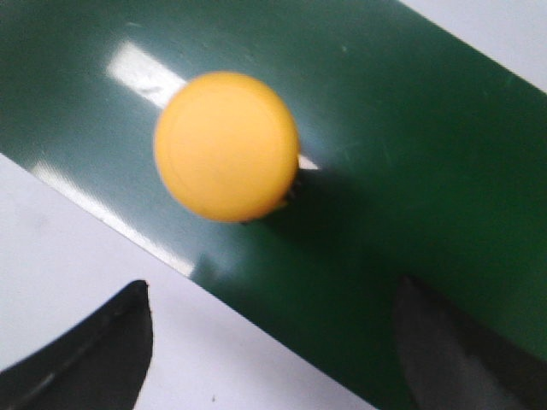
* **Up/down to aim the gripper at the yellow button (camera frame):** up
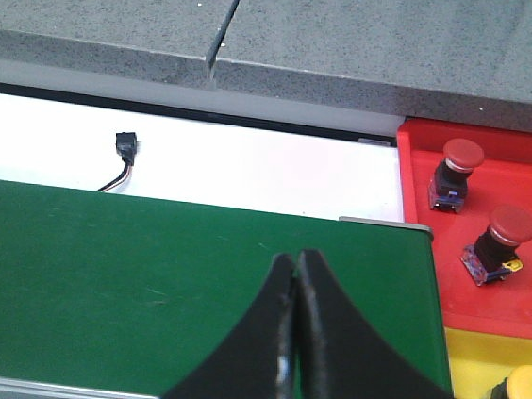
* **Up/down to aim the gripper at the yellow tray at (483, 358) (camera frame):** down
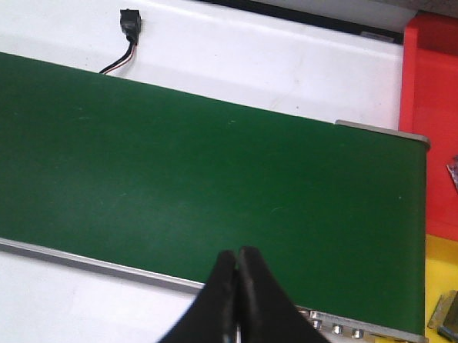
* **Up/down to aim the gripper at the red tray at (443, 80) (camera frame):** up
